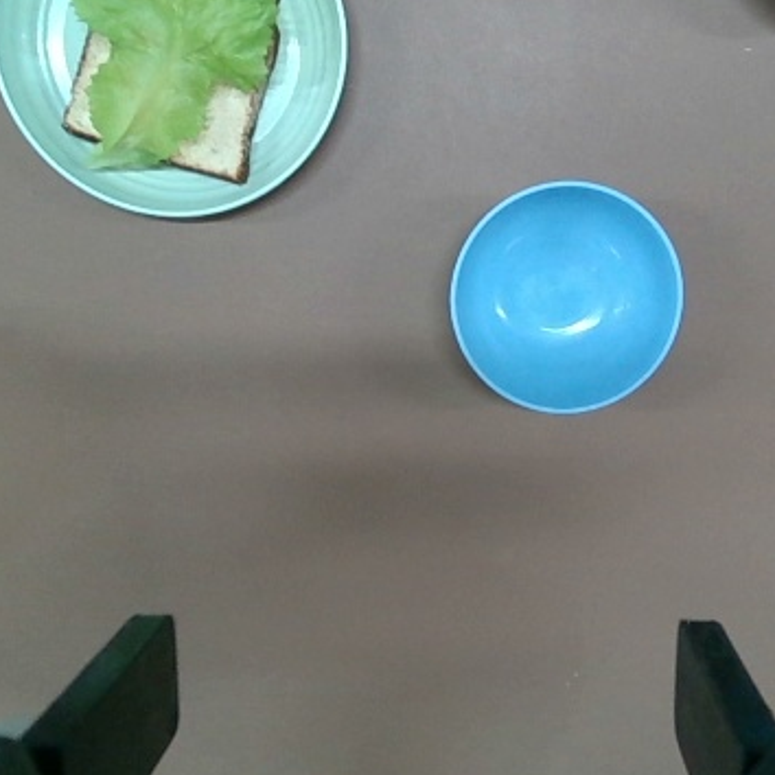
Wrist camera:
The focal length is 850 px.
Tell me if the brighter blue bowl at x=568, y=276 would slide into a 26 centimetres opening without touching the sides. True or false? True
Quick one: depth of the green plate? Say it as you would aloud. Forty-eight centimetres
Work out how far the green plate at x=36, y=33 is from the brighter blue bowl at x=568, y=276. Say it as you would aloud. Thirty-four centimetres
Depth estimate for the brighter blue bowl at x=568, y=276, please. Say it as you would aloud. Fifty-three centimetres
